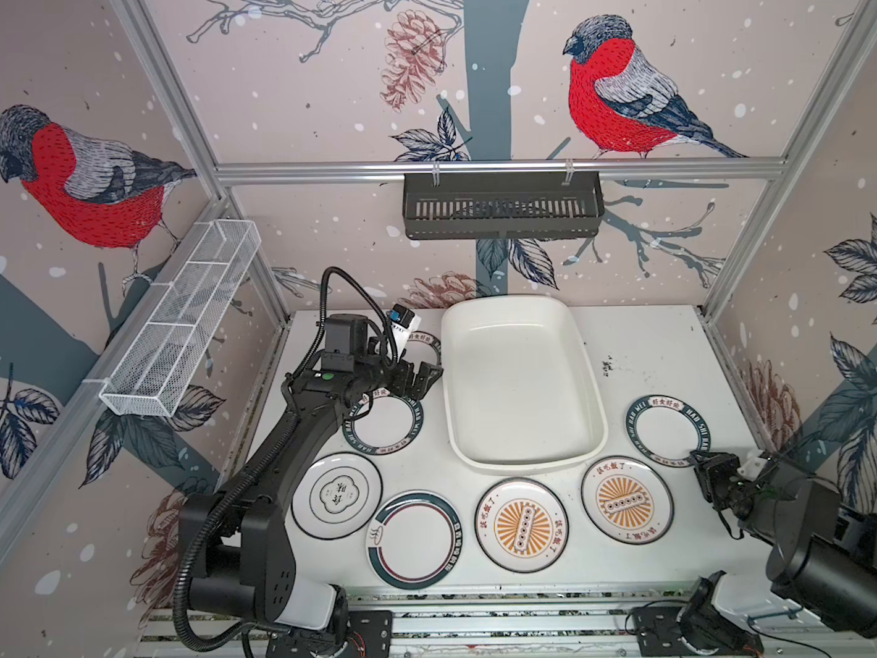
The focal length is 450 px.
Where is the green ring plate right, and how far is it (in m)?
(667, 430), 0.993 m
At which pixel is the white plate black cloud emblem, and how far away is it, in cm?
(336, 495), 90.5 cm
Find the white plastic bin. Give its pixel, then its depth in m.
(522, 392), 1.059 m
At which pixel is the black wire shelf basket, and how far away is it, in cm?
(438, 206), 95.6 cm
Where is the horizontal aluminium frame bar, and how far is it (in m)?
(743, 168), 0.949 m
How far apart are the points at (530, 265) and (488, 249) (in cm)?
12.7
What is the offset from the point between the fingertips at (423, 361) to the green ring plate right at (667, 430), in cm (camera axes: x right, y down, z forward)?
52.3, 15.6, 13.8
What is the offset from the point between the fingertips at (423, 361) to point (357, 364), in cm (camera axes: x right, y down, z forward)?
-8.7, 0.1, -15.2
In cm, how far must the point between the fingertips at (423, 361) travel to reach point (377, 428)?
24.2
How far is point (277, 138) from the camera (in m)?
0.91
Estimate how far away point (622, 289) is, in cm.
122.5
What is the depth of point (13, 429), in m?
0.56
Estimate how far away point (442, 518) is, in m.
0.87
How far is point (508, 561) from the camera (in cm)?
81.9
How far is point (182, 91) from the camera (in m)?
0.83
